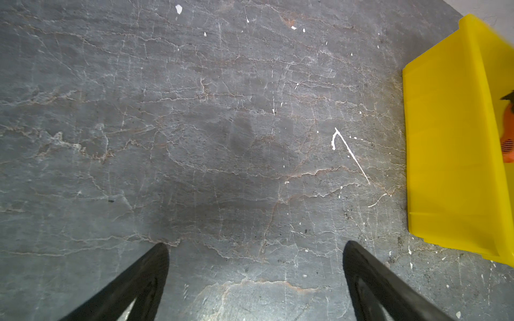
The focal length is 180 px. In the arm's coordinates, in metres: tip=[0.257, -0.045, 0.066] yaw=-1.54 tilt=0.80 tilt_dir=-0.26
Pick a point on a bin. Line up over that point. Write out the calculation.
Bin: at (457, 79)
Spot straight below the gripper: (234, 242)
Error right in the picture ≈ 0.223 m
Error up in the picture ≈ 0.147 m
Picture right, in the arm's axes = (cos(yaw), sin(yaw)) = (cos(-1.54), sin(-1.54)) = (0.031, -1.000)
Picture up, in the arm's axes = (-sin(yaw), cos(yaw)) = (1.000, 0.031)
Move = error right × picture right + error up × picture up = 0.223 × (0.031, -1.000) + 0.147 × (1.000, 0.031) = (0.154, -0.218) m
New position = tip + move = (0.257, -0.045) + (0.154, -0.218) = (0.411, -0.263) m
Distance to move = √(0.154² + (-0.218)²) = 0.267 m
Already lined up (within 0.02 m)? 0.267 ≥ 0.02, so no
